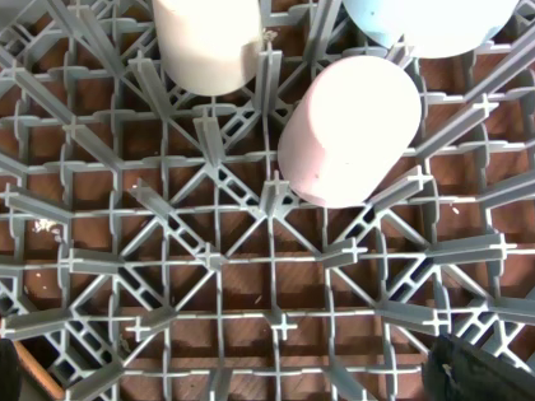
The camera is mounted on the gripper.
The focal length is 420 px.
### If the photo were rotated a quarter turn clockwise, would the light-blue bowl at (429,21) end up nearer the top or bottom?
bottom

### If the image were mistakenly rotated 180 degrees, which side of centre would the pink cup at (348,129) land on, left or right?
left

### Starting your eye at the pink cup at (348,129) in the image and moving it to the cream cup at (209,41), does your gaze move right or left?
left

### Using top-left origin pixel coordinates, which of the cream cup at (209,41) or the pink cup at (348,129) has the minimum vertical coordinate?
the cream cup

